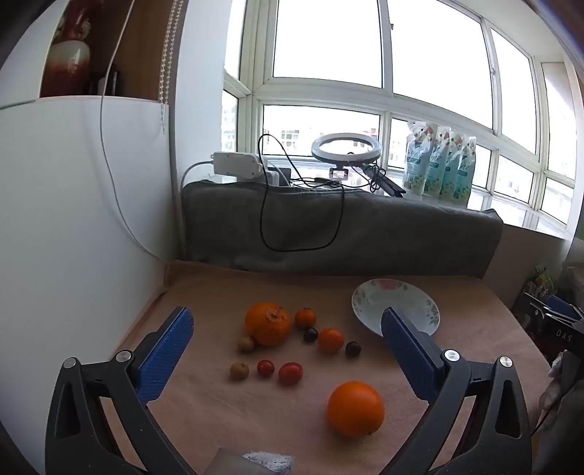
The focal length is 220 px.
<question>Checking: how far is the pink cloth-covered table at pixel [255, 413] from my camera right now?</question>
<answer>About 0.218 meters</answer>
<question>Checking: how far is the smooth orange at pixel [356, 408] from my camera right now?</question>
<answer>About 0.181 meters</answer>
<question>Checking: how far is the bumpy orange at pixel [267, 323] from my camera right now?</question>
<answer>About 0.316 meters</answer>
<question>Could you tell me whether the bumpy orange at pixel [267, 323] would fit into a gap 0.11 meters wide?</question>
<answer>Yes</answer>
<question>What's the distance between the bumpy orange at pixel [267, 323] and the pink cloth-covered table?</question>
<answer>About 0.135 meters</answer>
